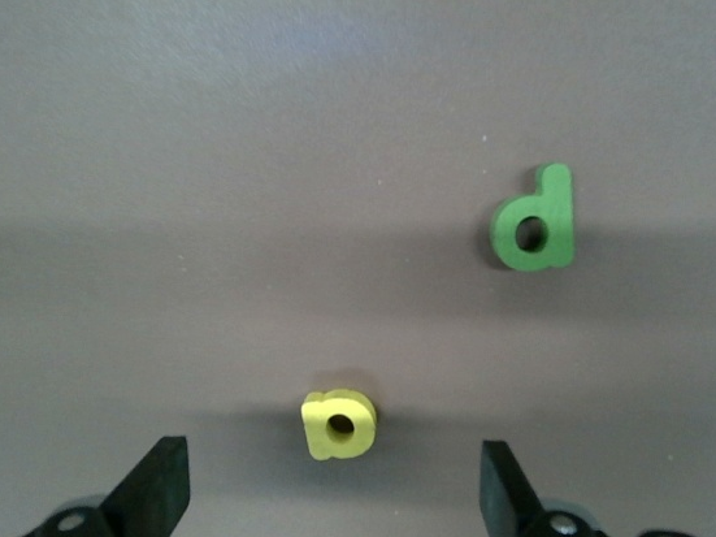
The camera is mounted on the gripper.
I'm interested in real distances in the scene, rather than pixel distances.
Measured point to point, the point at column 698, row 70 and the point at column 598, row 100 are 0.03 metres apart.
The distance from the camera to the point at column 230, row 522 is 0.20 metres.
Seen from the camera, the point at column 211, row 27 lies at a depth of 0.16 metres.
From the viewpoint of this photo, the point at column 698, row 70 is 0.15 metres away.
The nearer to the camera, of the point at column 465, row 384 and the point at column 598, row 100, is the point at column 598, row 100.
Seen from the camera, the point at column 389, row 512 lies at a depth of 0.19 metres.
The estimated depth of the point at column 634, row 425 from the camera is 0.18 metres.
